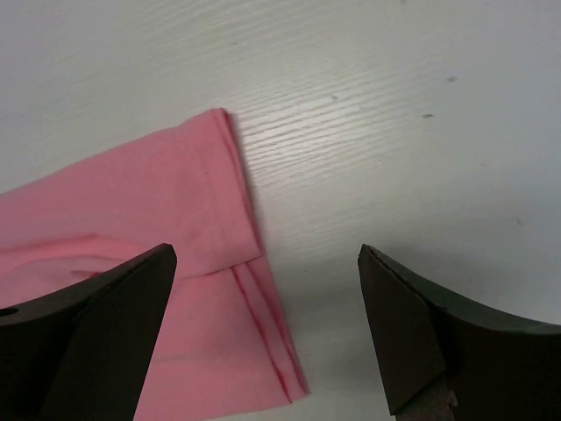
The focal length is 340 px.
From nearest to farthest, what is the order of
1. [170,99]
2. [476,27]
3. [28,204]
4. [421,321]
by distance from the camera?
1. [421,321]
2. [476,27]
3. [170,99]
4. [28,204]

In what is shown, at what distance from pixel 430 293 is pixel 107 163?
0.697ft

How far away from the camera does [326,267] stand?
0.203 metres

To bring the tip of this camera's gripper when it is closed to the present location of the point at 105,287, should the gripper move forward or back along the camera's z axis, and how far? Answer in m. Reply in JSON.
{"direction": "back", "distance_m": 0.055}

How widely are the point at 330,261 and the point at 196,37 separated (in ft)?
0.517

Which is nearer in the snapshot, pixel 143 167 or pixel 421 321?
pixel 421 321

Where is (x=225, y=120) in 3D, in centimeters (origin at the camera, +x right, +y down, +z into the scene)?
(-3.3, -5.7, 20.5)

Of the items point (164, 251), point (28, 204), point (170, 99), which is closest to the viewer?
point (164, 251)

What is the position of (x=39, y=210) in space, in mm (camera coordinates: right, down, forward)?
(-169, -4, 238)

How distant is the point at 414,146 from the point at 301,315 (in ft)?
0.386

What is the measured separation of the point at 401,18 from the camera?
184 millimetres

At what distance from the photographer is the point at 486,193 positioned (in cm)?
18.2

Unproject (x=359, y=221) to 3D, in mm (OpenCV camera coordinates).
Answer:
(45, 3, 197)

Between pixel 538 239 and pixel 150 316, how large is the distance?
0.633 feet

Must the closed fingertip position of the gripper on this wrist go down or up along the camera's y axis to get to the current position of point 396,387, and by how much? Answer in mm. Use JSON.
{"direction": "down", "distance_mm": 36}

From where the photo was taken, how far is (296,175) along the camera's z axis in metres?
0.202

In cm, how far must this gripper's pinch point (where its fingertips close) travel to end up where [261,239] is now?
6.0

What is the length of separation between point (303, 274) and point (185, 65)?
147mm

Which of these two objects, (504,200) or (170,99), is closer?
(504,200)

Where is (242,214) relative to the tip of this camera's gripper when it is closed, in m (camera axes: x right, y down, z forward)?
(-0.017, -0.017, 0.060)

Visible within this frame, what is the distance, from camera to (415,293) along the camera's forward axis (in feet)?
0.304

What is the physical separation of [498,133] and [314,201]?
10.4 cm

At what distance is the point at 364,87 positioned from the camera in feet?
0.624

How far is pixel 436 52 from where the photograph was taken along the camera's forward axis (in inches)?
7.14

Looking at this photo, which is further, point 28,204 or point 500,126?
point 28,204

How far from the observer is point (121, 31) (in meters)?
0.216

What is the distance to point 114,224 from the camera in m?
0.228
